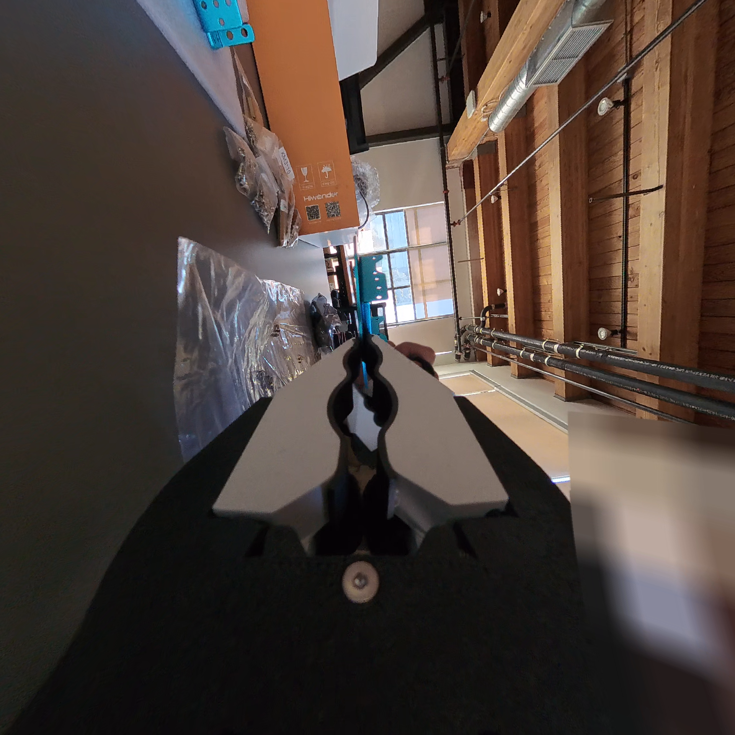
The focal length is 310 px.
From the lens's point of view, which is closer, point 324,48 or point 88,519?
point 88,519

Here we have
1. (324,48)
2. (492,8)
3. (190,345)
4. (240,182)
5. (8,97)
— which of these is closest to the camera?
(8,97)

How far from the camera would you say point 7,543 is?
0.203ft

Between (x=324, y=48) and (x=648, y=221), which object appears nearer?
(x=324, y=48)

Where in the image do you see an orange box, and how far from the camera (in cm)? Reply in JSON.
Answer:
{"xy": [306, 131], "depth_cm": 35.0}

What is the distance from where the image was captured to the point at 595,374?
117.98 inches

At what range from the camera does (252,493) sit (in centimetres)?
6.7

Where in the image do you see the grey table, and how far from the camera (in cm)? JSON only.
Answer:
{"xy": [79, 199], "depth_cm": 9.0}

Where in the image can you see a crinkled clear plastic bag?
[222,326]

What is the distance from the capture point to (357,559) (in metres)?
0.05

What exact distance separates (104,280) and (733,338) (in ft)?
11.49

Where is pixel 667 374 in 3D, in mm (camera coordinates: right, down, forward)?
(2188, 52, 2253)

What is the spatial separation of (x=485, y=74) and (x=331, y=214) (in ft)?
16.96

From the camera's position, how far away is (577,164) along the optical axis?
3364 mm

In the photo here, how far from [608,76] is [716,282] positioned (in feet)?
7.44

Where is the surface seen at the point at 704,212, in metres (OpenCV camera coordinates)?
(2.509, -1.157, 2.298)

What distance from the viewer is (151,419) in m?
0.11

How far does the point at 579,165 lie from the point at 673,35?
1.29 meters

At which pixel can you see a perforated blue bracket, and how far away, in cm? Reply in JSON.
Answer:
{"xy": [369, 284], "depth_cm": 13.8}

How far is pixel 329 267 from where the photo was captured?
426.9cm

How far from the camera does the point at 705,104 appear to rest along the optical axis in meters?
2.17

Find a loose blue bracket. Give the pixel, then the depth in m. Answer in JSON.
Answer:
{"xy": [224, 23], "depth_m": 0.185}
